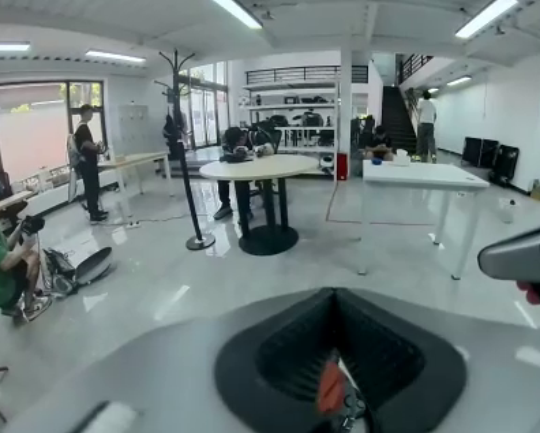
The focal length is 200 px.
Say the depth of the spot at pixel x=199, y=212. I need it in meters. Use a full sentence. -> The camera is separated from the spot at pixel x=199, y=212 by 2.74 m.
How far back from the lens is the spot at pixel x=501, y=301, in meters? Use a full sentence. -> As far as I can tell, the spot at pixel x=501, y=301 is 0.73 m from the camera.
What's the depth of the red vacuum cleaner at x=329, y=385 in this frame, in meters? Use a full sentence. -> The distance between the lens and the red vacuum cleaner at x=329, y=385 is 0.47 m.
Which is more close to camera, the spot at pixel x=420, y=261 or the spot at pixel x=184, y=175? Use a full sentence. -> Measured from the camera, the closer of the spot at pixel x=420, y=261 and the spot at pixel x=184, y=175 is the spot at pixel x=420, y=261.
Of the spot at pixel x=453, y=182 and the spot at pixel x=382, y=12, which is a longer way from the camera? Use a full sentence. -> Between the spot at pixel x=453, y=182 and the spot at pixel x=382, y=12, the more distant from the lens is the spot at pixel x=382, y=12.
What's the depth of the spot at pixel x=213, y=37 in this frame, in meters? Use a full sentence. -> Relative to the camera, the spot at pixel x=213, y=37 sits at a depth of 3.11 m.
